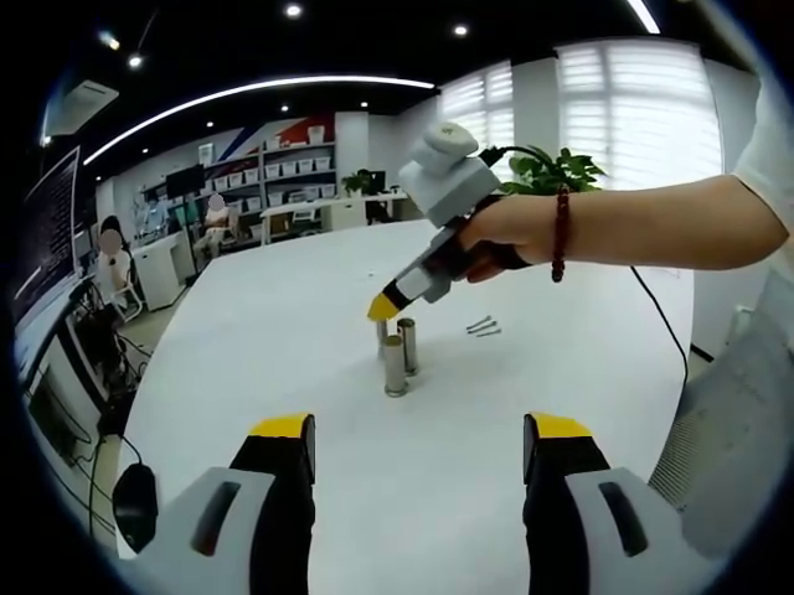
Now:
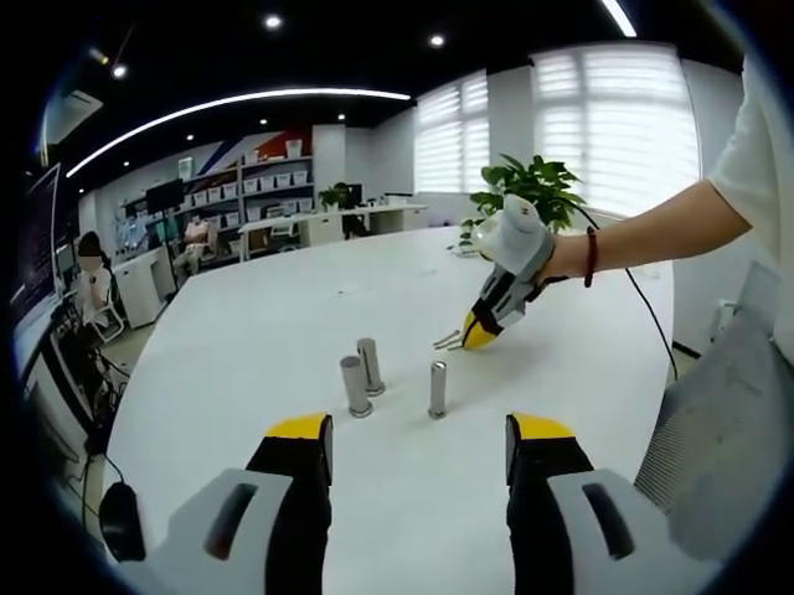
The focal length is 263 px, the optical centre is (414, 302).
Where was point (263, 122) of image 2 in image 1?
[284, 108]
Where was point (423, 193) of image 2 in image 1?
hidden
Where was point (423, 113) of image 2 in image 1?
[447, 102]
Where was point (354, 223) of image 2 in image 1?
[377, 209]
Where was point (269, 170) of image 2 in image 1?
[291, 156]
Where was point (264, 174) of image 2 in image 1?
[286, 159]
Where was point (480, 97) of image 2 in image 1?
[505, 87]
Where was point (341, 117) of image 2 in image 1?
[364, 104]
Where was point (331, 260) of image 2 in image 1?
[359, 244]
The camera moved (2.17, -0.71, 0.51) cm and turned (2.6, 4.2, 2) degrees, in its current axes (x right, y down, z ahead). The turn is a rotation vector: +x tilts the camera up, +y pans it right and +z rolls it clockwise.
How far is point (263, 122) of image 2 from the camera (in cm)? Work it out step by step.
Same point in image 1: (284, 108)
Lens distortion: too large to triangulate
Estimated depth ≈ 352.5 cm
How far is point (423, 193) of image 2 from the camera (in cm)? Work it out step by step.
Same point in image 1: hidden, so can't triangulate
Estimated depth ≈ 399.4 cm
